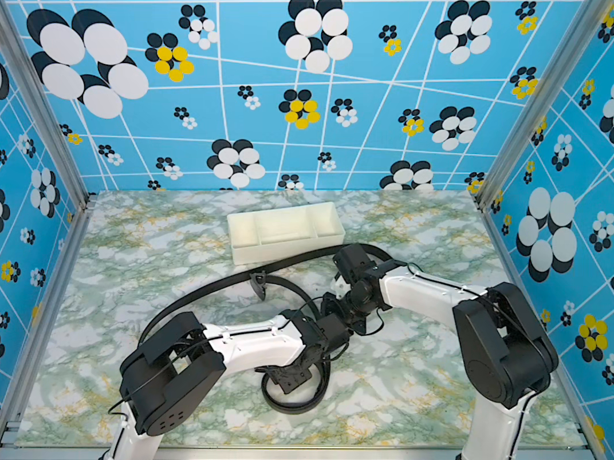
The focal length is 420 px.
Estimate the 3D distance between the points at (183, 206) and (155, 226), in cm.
10.4
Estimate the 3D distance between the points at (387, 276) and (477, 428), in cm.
25.3
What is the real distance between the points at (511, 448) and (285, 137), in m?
0.820
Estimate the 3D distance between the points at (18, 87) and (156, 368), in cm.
78.5
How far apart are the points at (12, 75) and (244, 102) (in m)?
0.520
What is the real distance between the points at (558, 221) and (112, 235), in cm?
110.5
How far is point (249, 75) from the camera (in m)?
0.987
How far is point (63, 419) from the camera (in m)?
0.843
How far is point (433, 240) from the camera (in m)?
1.139
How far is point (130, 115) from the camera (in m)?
1.060
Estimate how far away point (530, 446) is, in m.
0.819
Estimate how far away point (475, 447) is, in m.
0.631
